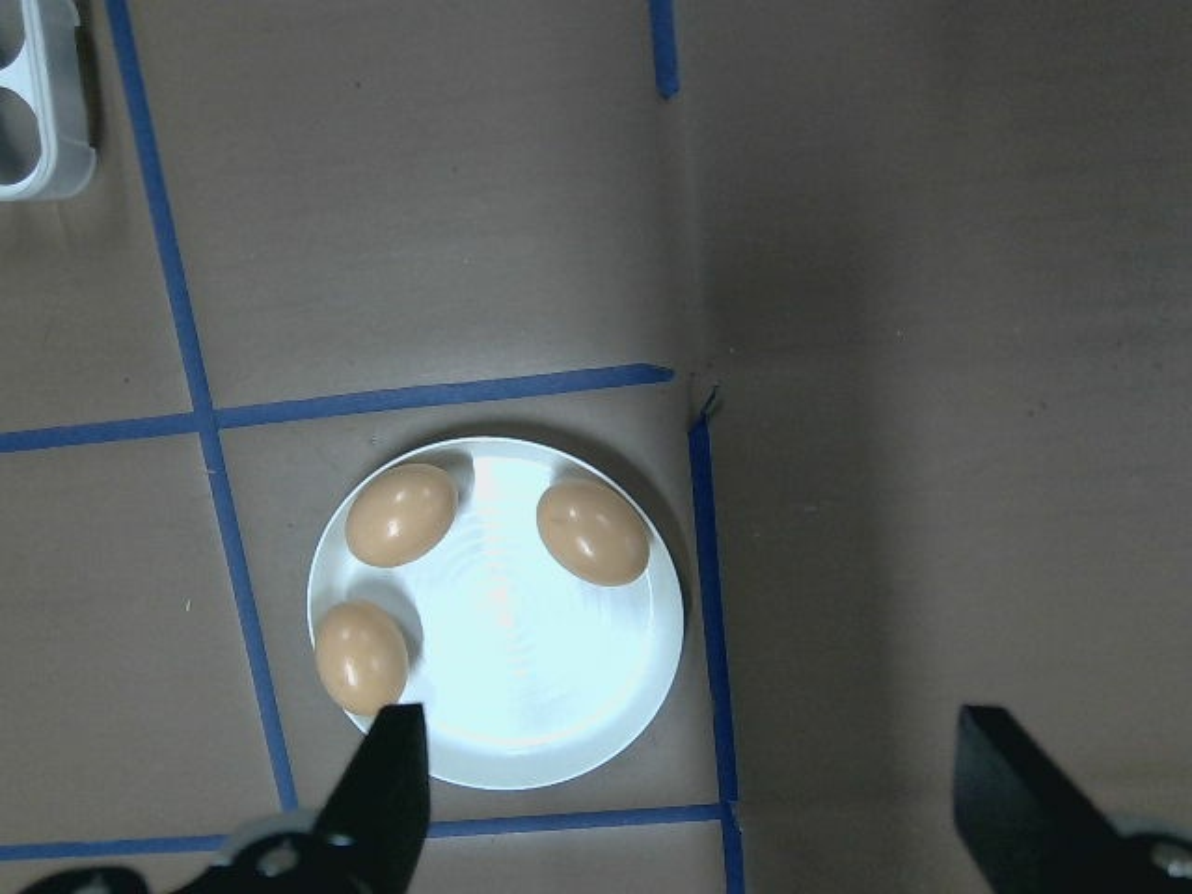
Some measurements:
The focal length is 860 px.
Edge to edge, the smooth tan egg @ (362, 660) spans 4.2 centimeters.
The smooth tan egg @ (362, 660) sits 40.3 centimeters from the camera.
